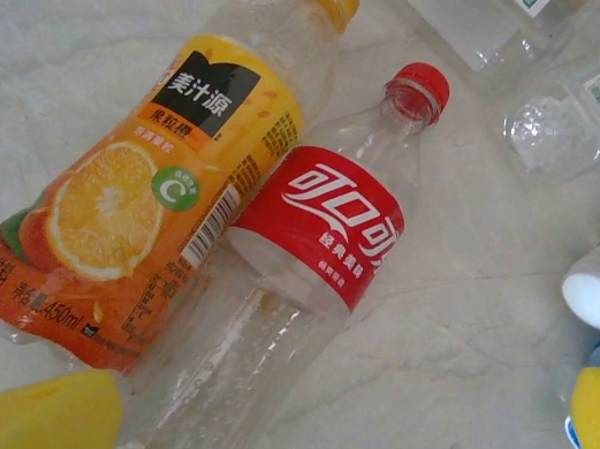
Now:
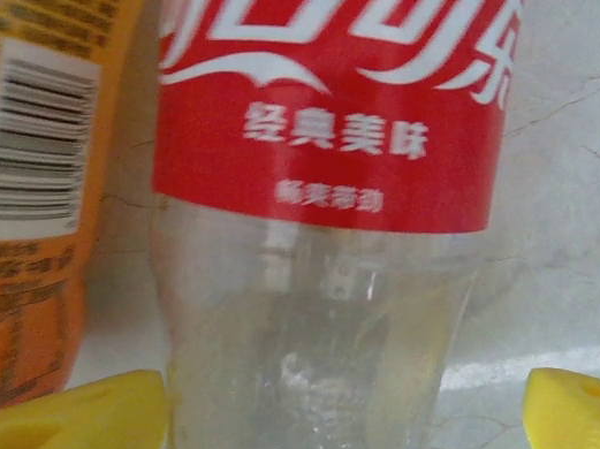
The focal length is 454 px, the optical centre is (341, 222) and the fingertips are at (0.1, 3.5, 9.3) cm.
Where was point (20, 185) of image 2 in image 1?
[202, 238]
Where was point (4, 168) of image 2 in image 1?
[203, 229]
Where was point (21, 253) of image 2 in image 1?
[186, 268]
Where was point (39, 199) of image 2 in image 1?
[201, 246]
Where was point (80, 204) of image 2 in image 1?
[207, 253]
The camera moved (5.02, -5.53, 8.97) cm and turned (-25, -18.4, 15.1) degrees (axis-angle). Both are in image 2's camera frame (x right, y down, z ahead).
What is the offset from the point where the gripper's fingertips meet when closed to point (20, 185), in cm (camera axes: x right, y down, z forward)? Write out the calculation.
Match in image 1: (202, 238)
Lens distortion: small
With the camera's turn undone = (202, 238) rotated by (25, 18.4, -15.1) degrees = (330, 53)
Disparity in x = 330 - 20 = 310 px
Pixels from centre = 330 - 341 = -11 px
Depth = (focal length * move right - pixels from centre * move ahead) / disparity = (454 * 5.02 - (-11) * 8.97) / 310 = (2279.08 - (-98.67)) / 310 = 2377.75 / 310 = 7.7 cm
Right of the camera = (x - centre x) * depth / focal length = (20 - 341) * 7.7 / 454 = -5.4 cm
Down from the camera = (y - centre y) * depth / focal length = (185 - 222) * 7.7 / 454 = -0.6 cm
Offset = (right, down, depth) - fingertips = (-5.4, -0.6, 7.7) - (0.1, 3.5, 9.3) = (-5.5, -4.1, -1.6) cm
Between the fingers? no
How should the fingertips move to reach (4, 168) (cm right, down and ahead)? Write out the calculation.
Match in image 1: (203, 229)
Lens distortion: small
With the camera's turn undone = (203, 229) rotated by (25, 18.4, -15.1) degrees = (328, 43)
Disparity in x = 328 - 4 = 324 px
Pixels from centre = 328 - 341 = -13 px
Depth = (focal length * move right - pixels from centre * move ahead) / disparity = (454 * 5.02 - (-13) * 8.97) / 324 = (2279.08 - (-116.61)) / 324 = 2395.69 / 324 = 7.4 cm
Right of the camera = (x - centre x) * depth / focal length = (4 - 341) * 7.4 / 454 = -5.5 cm
Down from the camera = (y - centre y) * depth / focal length = (168 - 222) * 7.4 / 454 = -0.9 cm
Offset = (right, down, depth) - fingertips = (-5.5, -0.9, 7.4) - (0.1, 3.5, 9.3) = (-5.6, -4.4, -1.9) cm
Between the fingers? no
